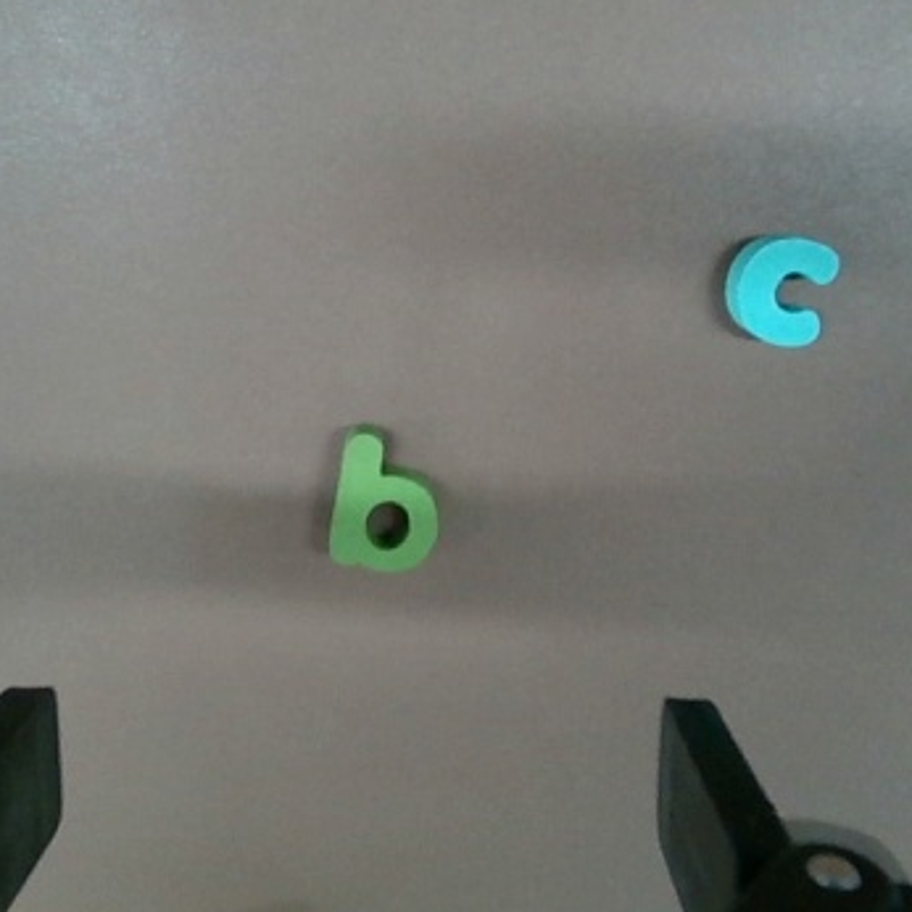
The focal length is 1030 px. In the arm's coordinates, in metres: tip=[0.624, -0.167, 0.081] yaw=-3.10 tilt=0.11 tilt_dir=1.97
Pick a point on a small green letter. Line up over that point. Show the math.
Small green letter: pixel (383, 525)
Spot straight below the gripper: (367, 562)
Error right in the picture ≈ 0.003 m
Error up in the picture ≈ 0.006 m
Picture right, in the arm's axes = (cos(yaw), sin(yaw)) = (cos(-3.10), sin(-3.10)) = (-0.999, -0.042)
Picture up, in the arm's axes = (-sin(yaw), cos(yaw)) = (0.042, -0.999)
Move = error right × picture right + error up × picture up = 0.003 × (-0.999, -0.042) + 0.006 × (0.042, -0.999) = (-0.003, -0.006) m
New position = tip + move = (0.624, -0.167) + (-0.003, -0.006) = (0.621, -0.173) m
Distance to move = √((-0.003)² + (-0.006)²) = 0.007 m
Lined up before the move (within 0.02 m)? 0.007 < 0.02, so yes
